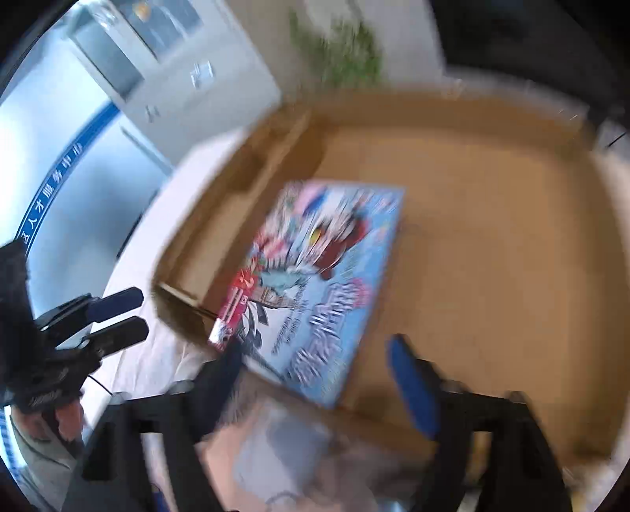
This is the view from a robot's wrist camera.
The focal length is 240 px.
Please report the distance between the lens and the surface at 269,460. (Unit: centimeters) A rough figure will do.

I'd estimate 18 cm.

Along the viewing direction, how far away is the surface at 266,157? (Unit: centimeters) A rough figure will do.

Looks like 34 cm.

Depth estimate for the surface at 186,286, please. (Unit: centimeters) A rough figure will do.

Somewhere near 25 cm.

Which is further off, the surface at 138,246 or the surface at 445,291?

the surface at 138,246

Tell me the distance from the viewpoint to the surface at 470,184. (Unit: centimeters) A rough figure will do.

22 cm or so.

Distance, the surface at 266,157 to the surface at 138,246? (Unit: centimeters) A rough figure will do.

roughly 40 cm

